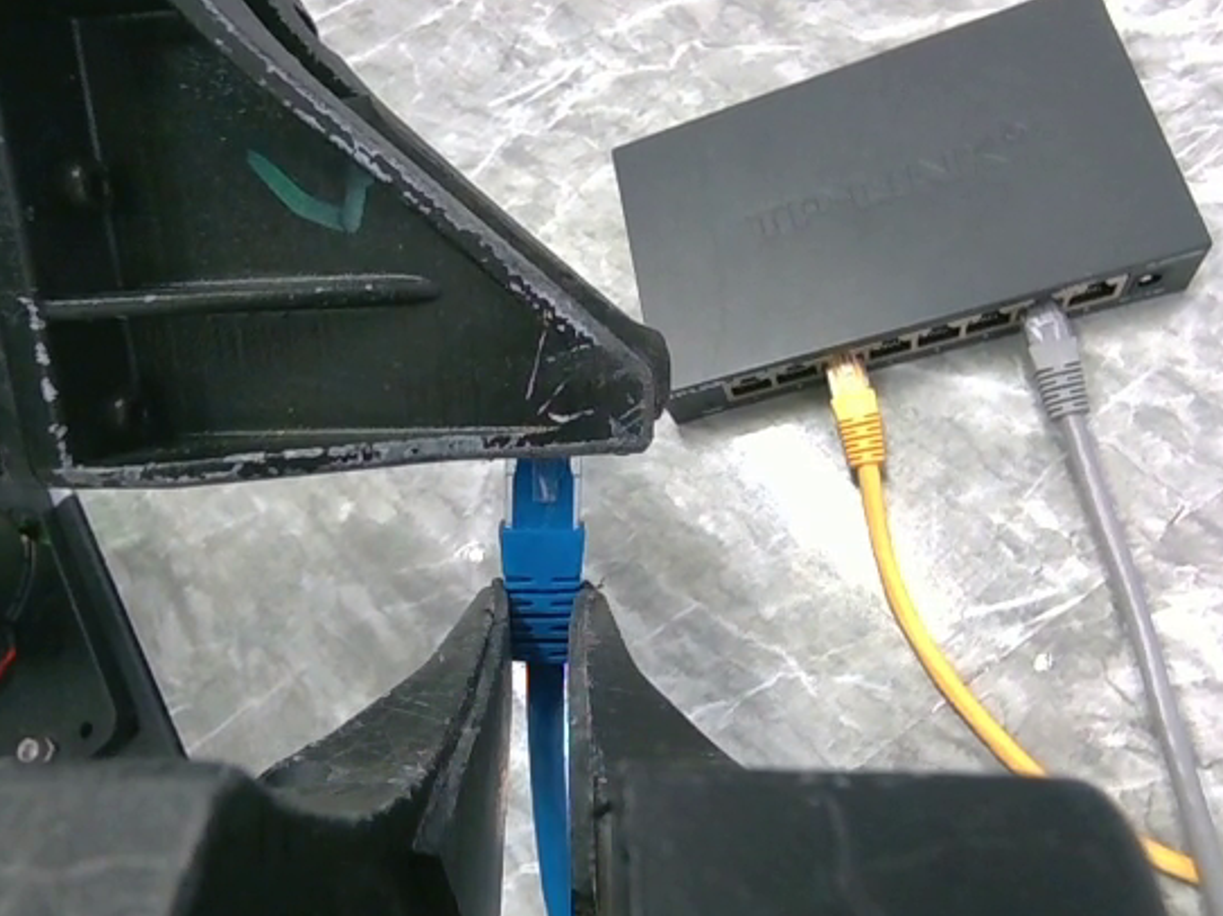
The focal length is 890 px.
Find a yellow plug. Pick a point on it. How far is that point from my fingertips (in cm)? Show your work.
Where the fingertips would meet: at (542, 613), depth ≈ 14.9 cm
Yellow plug: at (856, 404), depth ≈ 26.9 cm
Forward = object depth - fingertip depth = 26.9 - 14.9 = 12.0 cm
Right of the fingertips ≈ 9.1 cm
Down from the fingertips ≈ -4.8 cm
Total distance = √(forward² + right² + down²) = √(12.0² + 9.1² + (-4.8)²) = 15.8 cm
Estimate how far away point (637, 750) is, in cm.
8.3
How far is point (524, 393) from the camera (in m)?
0.127
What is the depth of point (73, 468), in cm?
11.8
